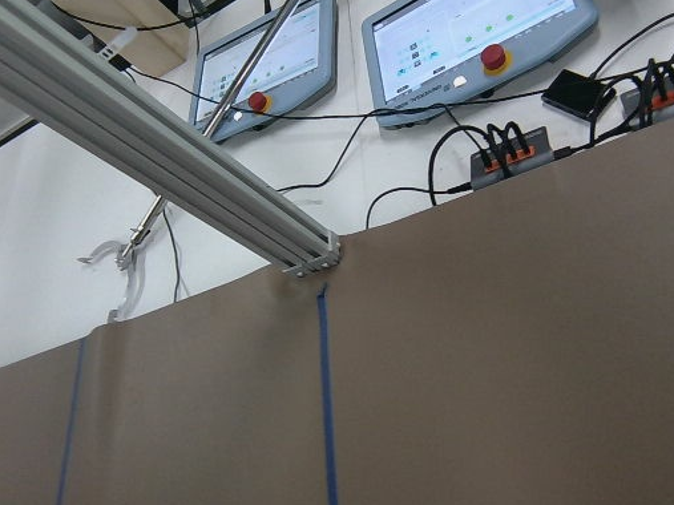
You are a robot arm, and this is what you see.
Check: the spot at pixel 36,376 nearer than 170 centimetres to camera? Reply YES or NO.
YES
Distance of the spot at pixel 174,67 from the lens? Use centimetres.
Maybe 122.2 centimetres.
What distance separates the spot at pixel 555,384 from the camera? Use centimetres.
The camera is 48.6 centimetres from the spot at pixel 555,384.
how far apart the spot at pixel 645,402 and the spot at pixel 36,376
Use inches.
Approximately 31.3 inches.
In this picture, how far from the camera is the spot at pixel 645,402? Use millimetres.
That's 445 millimetres.
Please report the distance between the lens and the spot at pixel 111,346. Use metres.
Approximately 0.818 metres.
